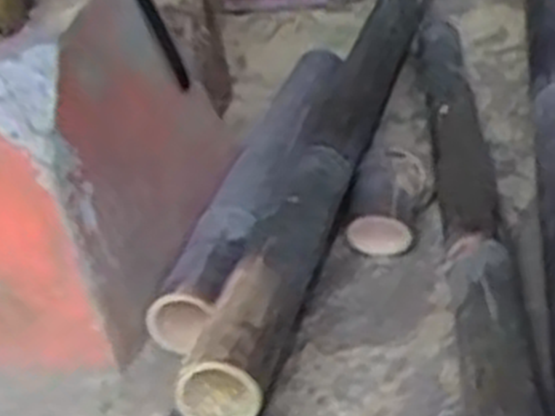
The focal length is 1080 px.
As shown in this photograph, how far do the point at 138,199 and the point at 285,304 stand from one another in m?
0.21

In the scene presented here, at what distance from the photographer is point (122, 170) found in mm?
880

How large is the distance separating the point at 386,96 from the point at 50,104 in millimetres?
480

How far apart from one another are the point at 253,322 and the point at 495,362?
168mm

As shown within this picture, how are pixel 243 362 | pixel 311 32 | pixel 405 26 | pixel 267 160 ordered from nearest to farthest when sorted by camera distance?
pixel 243 362 < pixel 267 160 < pixel 405 26 < pixel 311 32

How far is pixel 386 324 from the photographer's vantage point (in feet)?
2.86

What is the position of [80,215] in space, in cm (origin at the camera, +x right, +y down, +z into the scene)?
(-14.8, 0.6, 83.7)

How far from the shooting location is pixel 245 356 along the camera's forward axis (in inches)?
26.97

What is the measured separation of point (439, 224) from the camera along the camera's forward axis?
3.203ft

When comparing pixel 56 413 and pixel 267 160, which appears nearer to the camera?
pixel 56 413

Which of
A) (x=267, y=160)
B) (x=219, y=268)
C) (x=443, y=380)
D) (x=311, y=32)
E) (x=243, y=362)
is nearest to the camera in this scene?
(x=243, y=362)

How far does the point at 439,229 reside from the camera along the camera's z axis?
0.97 m

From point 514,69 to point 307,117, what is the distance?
29.1 centimetres

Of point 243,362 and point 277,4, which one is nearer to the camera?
point 243,362

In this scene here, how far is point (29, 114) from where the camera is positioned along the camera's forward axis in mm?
808

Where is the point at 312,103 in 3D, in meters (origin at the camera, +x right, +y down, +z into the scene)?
(0.037, -0.109, 1.137)

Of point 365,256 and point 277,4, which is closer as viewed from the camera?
point 365,256

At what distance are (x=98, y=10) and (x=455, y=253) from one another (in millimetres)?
352

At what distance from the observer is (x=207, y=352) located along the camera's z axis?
0.69 meters

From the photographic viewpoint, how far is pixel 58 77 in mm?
835

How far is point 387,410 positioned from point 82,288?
0.26 metres

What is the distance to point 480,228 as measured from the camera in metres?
0.87

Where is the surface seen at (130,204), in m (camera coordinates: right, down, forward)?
(-0.117, -0.003, 0.888)
